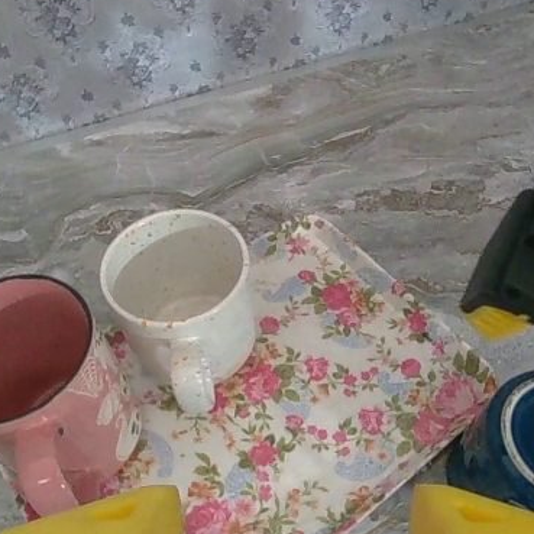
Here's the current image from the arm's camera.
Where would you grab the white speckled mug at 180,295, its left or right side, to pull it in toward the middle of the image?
right
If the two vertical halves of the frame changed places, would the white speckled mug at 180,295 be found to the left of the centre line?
no
